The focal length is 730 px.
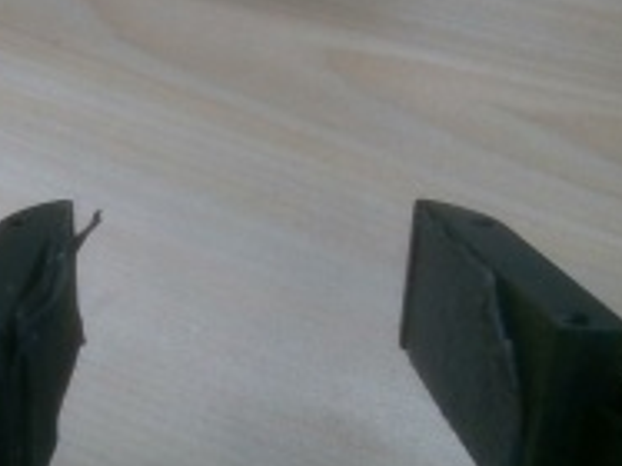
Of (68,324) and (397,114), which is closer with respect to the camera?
(68,324)

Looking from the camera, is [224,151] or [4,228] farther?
[224,151]

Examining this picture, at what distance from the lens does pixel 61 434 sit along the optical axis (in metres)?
0.14

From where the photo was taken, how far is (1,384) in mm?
65

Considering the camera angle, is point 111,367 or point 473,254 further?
point 111,367

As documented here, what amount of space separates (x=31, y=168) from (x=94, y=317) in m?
0.04

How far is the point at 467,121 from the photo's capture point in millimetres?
182

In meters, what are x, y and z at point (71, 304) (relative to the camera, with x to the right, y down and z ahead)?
(-0.030, 0.009, 0.086)

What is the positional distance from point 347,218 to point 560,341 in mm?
96

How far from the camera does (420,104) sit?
184mm

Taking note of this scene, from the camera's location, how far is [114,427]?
144 mm

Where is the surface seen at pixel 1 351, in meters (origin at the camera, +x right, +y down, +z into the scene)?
(-0.029, 0.011, 0.065)

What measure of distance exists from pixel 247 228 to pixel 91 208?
3.7 centimetres

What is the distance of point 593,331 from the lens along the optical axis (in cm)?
7.5

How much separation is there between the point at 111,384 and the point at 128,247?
0.03 meters

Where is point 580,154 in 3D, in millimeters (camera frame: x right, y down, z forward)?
(60, -18, 179)

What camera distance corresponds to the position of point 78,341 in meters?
0.09

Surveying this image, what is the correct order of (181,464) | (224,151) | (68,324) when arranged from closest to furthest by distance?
(68,324), (181,464), (224,151)

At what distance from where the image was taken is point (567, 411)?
0.08 meters

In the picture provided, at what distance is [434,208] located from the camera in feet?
0.33

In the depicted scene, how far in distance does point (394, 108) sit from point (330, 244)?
0.133 ft

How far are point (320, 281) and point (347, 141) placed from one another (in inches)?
1.45

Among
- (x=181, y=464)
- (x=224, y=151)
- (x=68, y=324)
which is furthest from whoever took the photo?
(x=224, y=151)
